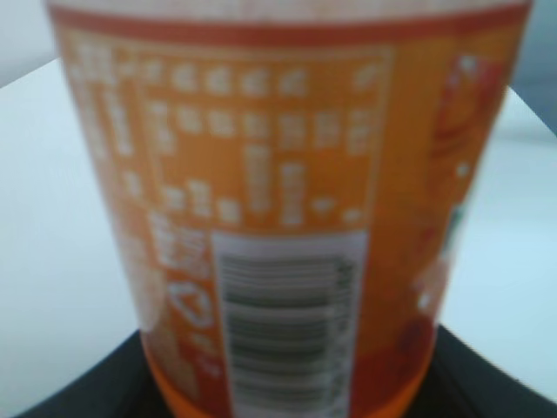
Operator: In this photo, does pixel x=6, y=387 lie less than 400mm from the point the shot was taken from? Return a boolean.
Robot: true
Operator: How far from pixel x=505, y=158 is pixel x=23, y=378? No need to be exact.
Robot: 328mm
Operator: Pixel x=90, y=255 or pixel x=71, y=199: which one is nearer the camera?
Robot: Pixel x=90, y=255 is the nearer one.
Operator: Of pixel x=23, y=109 and pixel x=23, y=378, which lies nearer to the camera?
Robot: Going with pixel x=23, y=378.
